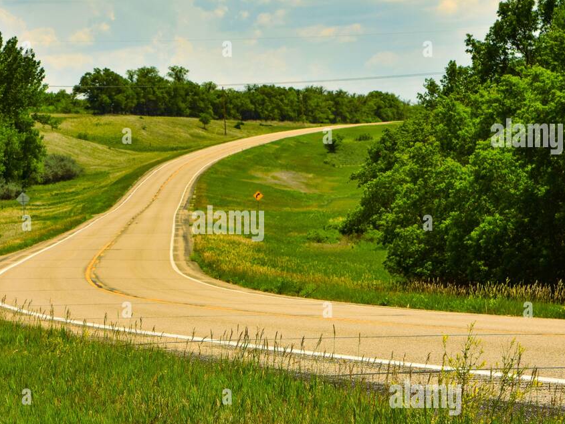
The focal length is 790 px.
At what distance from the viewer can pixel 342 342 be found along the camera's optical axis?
13.1m

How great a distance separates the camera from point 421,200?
108 ft

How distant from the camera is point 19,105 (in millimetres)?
67195

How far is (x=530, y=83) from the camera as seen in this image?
3278 centimetres

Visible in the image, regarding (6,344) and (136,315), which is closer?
(6,344)

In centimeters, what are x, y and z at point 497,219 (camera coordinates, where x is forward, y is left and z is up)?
(2696, -717, -28)

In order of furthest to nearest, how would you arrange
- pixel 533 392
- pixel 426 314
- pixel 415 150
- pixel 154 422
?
pixel 415 150, pixel 426 314, pixel 533 392, pixel 154 422

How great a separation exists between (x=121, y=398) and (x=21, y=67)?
6720 cm

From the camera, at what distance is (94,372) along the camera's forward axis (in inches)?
398

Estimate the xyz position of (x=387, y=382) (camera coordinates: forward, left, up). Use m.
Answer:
(8.94, -1.19, -1.93)

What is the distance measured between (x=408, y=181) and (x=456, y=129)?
4.45 meters

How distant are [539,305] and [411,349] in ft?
23.7

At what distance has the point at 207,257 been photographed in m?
34.5

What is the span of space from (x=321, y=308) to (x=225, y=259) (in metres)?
15.0

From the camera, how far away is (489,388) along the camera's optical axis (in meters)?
9.02

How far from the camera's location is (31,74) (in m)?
74.4

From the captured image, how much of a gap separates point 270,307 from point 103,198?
52970 mm

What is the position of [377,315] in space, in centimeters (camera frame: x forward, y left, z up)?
(1707, -204, -223)

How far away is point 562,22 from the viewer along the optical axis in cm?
4540

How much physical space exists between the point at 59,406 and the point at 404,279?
24.9m

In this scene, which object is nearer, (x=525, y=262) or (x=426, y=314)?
(x=426, y=314)

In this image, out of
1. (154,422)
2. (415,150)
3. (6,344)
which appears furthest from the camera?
(415,150)

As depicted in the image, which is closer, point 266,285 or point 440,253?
point 266,285
